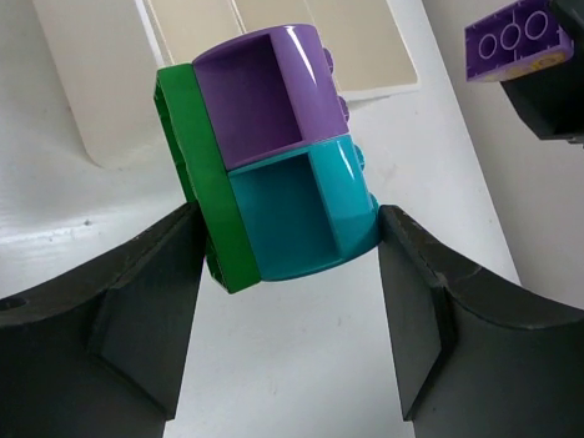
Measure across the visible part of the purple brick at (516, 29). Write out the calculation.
Actual size ≈ 3.5 cm
Edges: (508, 6), (531, 72)
Apparent size = √((531 − 508)² + (72 − 6)²) = 70 px
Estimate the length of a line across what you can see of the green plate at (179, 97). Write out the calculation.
Actual size ≈ 6.3 cm
Edges: (168, 68), (240, 290)
Apparent size = √((240 − 168)² + (290 − 68)²) = 233 px
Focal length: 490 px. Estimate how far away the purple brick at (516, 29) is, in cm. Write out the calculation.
Depth = focal length × actual size / apparent size = 490 × 3.5 / 70 = 24.5 cm
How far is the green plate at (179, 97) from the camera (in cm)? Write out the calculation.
Depth = focal length × actual size / apparent size = 490 × 6.3 / 233 = 13.2 cm
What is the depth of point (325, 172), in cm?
12.6
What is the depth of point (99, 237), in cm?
24.9
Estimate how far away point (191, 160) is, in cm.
13.1
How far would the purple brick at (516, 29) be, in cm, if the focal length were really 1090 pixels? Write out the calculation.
Depth = focal length × actual size / apparent size = 1090 × 3.5 / 70 = 54.5 cm
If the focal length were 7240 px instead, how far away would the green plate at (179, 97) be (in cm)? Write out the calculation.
Depth = focal length × actual size / apparent size = 7240 × 6.3 / 233 = 195.8 cm
